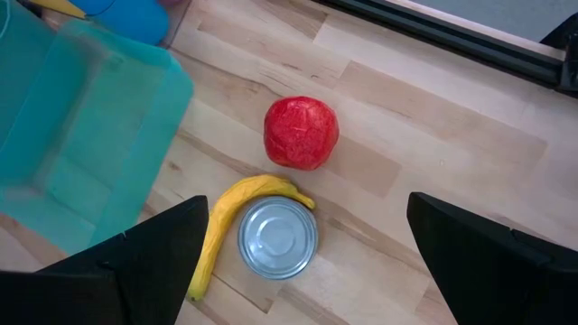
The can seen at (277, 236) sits 31.1 cm from the camera.
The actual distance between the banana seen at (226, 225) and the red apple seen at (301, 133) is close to 13.8 cm.
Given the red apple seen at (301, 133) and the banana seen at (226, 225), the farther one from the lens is the banana.
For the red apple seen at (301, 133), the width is 7.4 cm.
